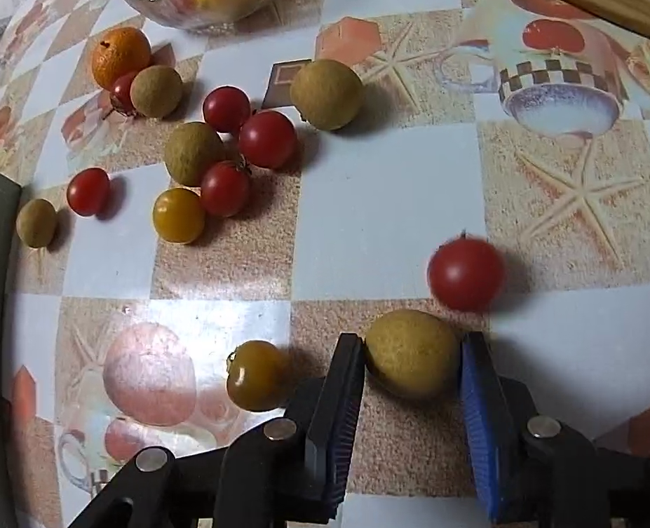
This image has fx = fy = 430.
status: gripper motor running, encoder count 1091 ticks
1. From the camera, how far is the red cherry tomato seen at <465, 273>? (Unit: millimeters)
Around 112mm.
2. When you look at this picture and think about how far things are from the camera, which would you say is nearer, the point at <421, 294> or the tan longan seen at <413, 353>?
The tan longan seen at <413, 353>.
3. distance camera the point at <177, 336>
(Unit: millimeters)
Around 160mm.
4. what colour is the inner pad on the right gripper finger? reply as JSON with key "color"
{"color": "blue"}
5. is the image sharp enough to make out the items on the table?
Yes, it's a bit soft but the items are easy to make out.
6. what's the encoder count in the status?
1091 ticks
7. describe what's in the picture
A black two-finger gripper is around a round tan fruit on a patterned tablecloth, with small red and yellow tomatoes, more tan fruits and an orange citrus fruit scattered about.
